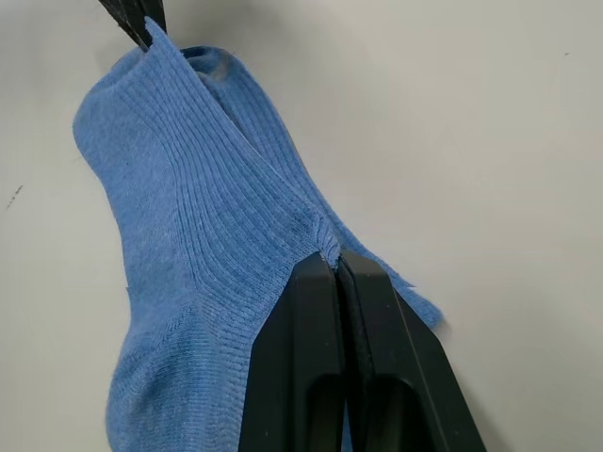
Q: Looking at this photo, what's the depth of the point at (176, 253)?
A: About 132 millimetres.
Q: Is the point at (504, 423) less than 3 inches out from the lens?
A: No.
